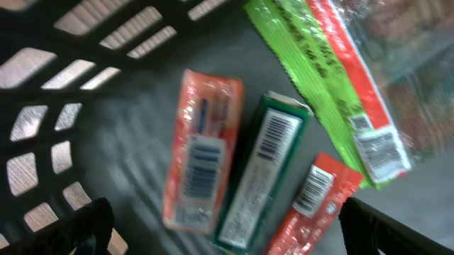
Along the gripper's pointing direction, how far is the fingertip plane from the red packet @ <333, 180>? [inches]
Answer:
2.0
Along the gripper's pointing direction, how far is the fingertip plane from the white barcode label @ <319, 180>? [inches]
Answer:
2.0
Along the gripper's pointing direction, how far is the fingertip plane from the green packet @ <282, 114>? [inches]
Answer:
1.5
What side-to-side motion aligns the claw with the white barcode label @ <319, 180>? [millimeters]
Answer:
right: 62
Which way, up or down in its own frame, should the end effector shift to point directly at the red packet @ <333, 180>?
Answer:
down
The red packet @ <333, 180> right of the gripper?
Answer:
yes
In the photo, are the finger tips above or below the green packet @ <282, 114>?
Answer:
below
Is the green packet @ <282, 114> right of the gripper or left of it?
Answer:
right
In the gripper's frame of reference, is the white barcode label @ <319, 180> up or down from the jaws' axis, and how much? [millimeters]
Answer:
down: 27
